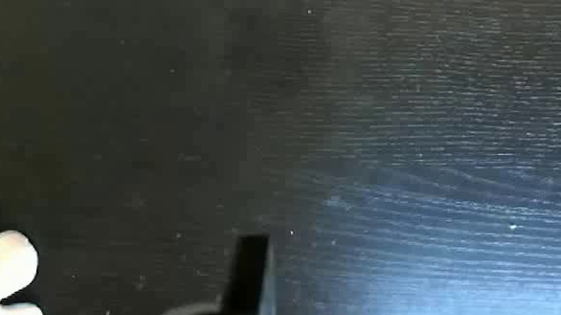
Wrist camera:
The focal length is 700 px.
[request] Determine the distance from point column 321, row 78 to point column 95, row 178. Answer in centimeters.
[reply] 16.8 cm
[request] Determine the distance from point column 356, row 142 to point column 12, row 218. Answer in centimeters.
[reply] 24.3 cm
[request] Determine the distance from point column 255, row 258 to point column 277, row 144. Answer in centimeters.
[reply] 33.7 cm
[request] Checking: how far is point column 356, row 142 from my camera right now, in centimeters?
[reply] 48.2 cm
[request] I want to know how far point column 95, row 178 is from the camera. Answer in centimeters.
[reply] 48.8 cm
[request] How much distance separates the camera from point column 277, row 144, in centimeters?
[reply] 48.1 cm
